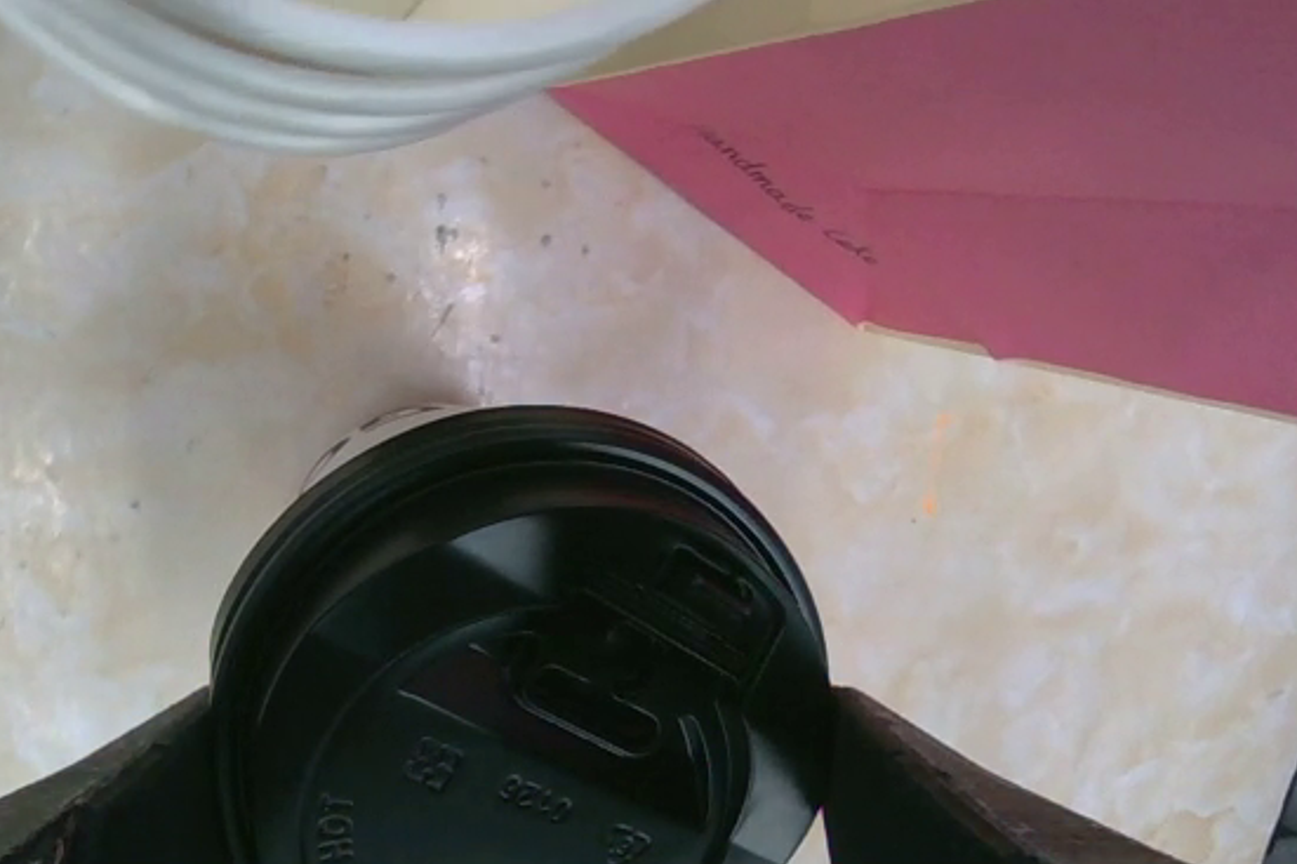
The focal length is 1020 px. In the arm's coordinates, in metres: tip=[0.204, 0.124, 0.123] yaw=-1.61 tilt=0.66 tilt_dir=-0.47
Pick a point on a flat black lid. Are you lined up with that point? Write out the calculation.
Flat black lid: at (516, 714)
Going straight down, the gripper lands at: (533, 707)
Gap right in the picture: about -0.008 m
Gap up in the picture: about 0.009 m
Picture right, in the arm's axes = (cos(yaw), sin(yaw)) = (cos(-1.61), sin(-1.61)) = (-0.039, -0.999)
Picture up, in the arm's axes = (-sin(yaw), cos(yaw)) = (0.999, -0.039)
Move = gap right * picture right + gap up * picture up = -0.008 * (-0.039, -0.999) + 0.009 * (0.999, -0.039) = (0.009, 0.008) m
Goal = tip + move = (0.204, 0.124) + (0.009, 0.008) = (0.213, 0.132) m
Length of the move = sqrt(0.009^2 + 0.008^2) = 0.012 m
Lined up (within 0.02 m)? 0.012 < 0.02, so yes
